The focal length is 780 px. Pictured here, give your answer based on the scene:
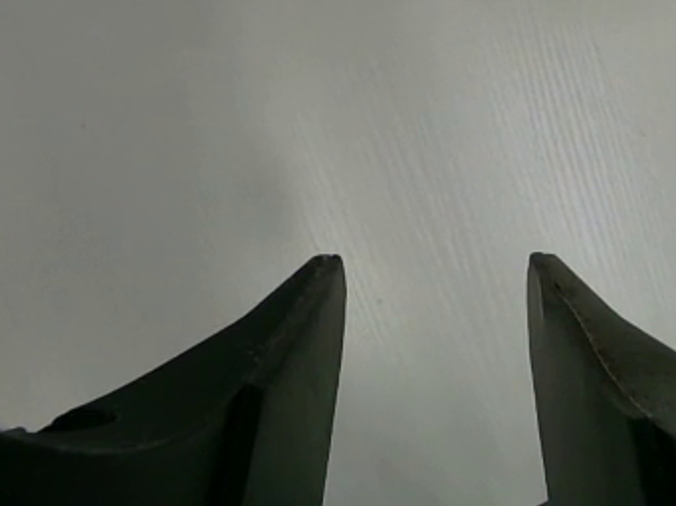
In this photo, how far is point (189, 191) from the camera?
365 mm

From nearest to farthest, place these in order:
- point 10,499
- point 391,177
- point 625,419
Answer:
point 10,499, point 625,419, point 391,177

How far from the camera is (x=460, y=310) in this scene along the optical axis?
1.287 ft

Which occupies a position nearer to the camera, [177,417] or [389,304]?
[177,417]

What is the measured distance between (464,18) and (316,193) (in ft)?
0.373

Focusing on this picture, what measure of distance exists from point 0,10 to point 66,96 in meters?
0.045

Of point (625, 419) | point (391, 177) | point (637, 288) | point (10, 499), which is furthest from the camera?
point (637, 288)

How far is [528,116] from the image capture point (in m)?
0.384

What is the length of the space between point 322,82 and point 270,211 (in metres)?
0.066

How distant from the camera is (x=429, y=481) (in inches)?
15.84

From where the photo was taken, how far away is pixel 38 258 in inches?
14.15

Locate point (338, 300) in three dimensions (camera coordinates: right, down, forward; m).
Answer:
(0.000, 0.009, 0.155)

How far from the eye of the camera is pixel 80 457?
0.046 m

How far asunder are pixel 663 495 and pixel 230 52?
0.327 metres

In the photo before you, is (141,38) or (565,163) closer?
(141,38)

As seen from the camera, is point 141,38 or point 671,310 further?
point 671,310

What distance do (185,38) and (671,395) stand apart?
31.6 cm

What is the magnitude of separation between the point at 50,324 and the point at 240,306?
3.26 inches

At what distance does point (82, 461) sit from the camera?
0.153 feet

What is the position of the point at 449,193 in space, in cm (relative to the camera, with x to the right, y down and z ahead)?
(5.6, -3.0, 38.3)

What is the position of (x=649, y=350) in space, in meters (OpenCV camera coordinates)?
(0.038, 0.012, 0.093)

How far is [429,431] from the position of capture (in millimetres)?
399

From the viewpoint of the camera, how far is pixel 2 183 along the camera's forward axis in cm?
35.3
